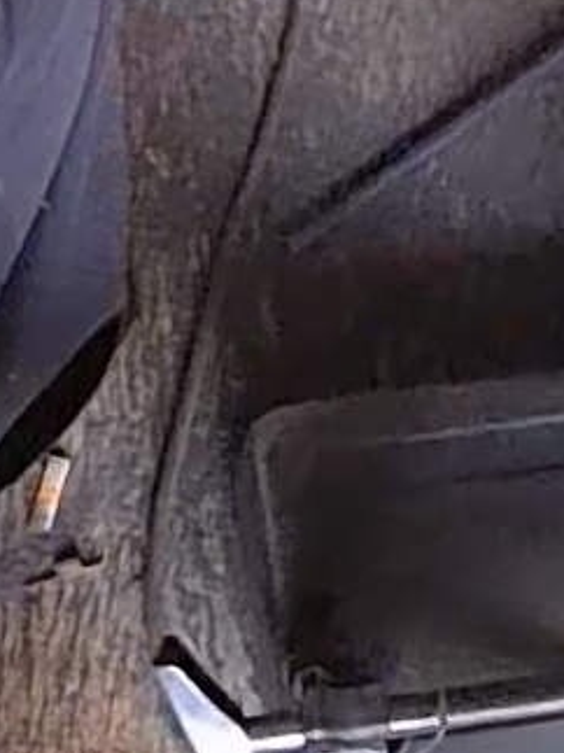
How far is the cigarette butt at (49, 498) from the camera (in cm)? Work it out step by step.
Opposite edges: (59, 452), (36, 535)
Physical size ~ 4.6 cm
Size in the image = sqrt((59 - 36)**2 + (535 - 452)**2) = 86 px
Focal length ~ 1310 px
Depth = focal length * physical size / size in the image = 1310 * 4.6 / 86 = 70.1 cm
